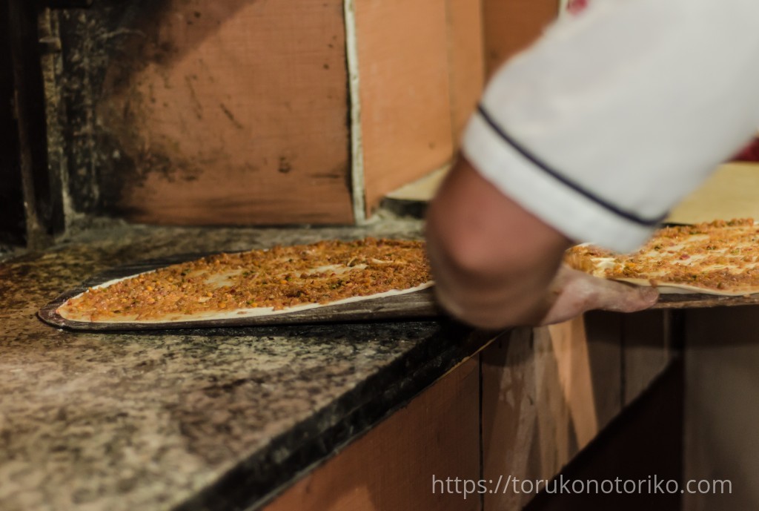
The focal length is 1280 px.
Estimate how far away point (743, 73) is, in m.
0.565
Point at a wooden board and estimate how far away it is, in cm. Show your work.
Pixel: (317, 314)
Endpoints: (47, 305), (439, 311)
Size in the image = √((439 − 47)² + (311 − 305)²) = 392 px
True size ≈ 27.2 cm
Depth = focal length × true size / size in the image = 1280 × 27.2 / 392 = 88.8 cm
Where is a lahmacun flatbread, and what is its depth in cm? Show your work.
Pixel: (257, 283)
Endpoints: (57, 311), (424, 262)
Size in the image = √((424 − 57)² + (311 − 262)²) = 370 px
True size ≈ 27.7 cm
Depth = focal length × true size / size in the image = 1280 × 27.7 / 370 = 95.8 cm
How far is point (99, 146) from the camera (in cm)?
122.5
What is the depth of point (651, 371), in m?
1.258
